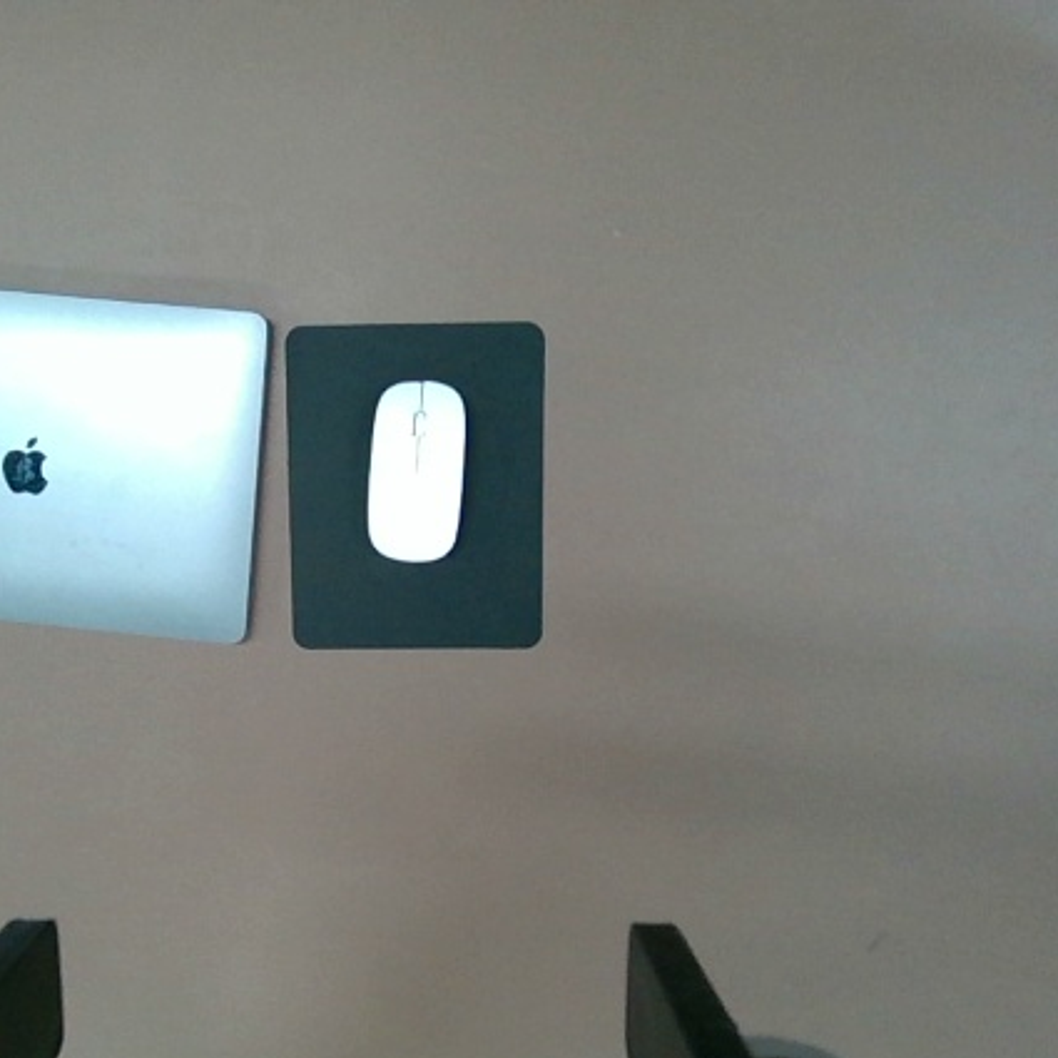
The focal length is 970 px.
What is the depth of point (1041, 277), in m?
0.595
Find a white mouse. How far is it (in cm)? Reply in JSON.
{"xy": [421, 421], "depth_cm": 60.4}
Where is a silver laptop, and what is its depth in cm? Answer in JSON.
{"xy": [28, 459], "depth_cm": 62.7}
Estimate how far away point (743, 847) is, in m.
0.657
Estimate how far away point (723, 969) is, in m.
0.670
